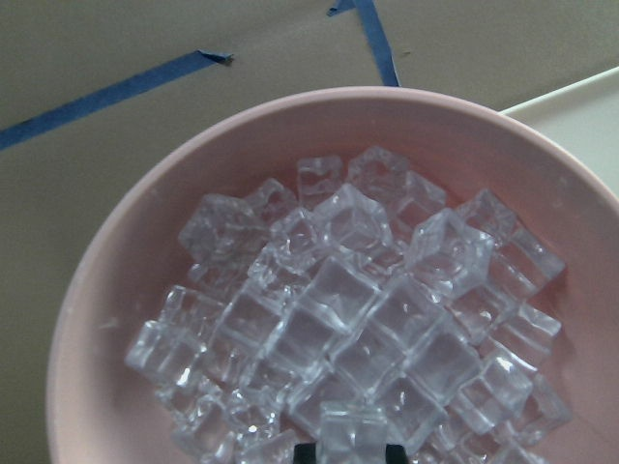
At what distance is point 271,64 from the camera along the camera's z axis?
0.867 ft

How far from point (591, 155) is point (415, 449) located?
0.19 metres

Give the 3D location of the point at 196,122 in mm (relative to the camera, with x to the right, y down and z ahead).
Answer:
(-67, -64, 263)

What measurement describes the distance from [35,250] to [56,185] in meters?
0.04

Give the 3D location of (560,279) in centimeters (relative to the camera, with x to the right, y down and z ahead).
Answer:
(11.1, 2.2, 19.9)

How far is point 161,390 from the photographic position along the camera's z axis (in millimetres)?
189

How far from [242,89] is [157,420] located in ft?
0.60

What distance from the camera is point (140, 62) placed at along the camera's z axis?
0.27m

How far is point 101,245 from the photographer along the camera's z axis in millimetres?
179

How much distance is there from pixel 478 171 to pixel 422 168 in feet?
0.08

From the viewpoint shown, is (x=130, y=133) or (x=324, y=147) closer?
(x=324, y=147)

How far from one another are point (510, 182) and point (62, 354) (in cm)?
19.6

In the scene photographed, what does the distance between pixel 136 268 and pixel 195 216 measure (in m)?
0.03

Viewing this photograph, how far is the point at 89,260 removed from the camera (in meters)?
0.18

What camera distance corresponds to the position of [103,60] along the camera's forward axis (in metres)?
0.27

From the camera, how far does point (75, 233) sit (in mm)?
267

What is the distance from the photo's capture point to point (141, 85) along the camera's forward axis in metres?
0.27

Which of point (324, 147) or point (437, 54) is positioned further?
point (437, 54)

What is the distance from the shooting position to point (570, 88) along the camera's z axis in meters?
0.25

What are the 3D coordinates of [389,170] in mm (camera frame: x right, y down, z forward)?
(34, -26, 192)

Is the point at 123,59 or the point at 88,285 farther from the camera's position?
the point at 123,59
